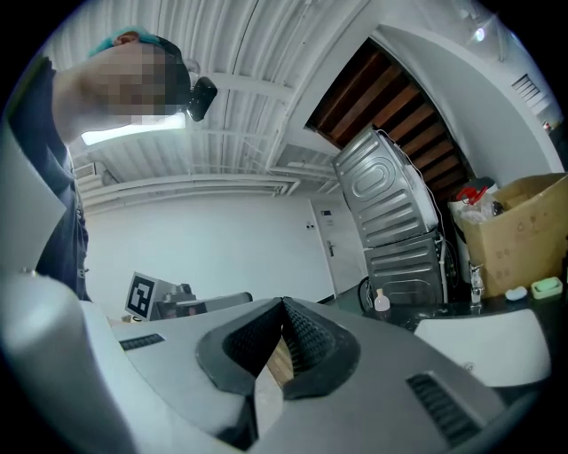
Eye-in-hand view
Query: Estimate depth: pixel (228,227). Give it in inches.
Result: 80.5
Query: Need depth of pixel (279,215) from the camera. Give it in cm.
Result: 244.5
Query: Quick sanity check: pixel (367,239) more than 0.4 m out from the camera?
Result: Yes.
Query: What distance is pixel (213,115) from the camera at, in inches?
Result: 45.2
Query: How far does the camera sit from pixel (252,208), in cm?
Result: 229.2
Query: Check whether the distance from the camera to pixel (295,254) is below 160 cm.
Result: No.
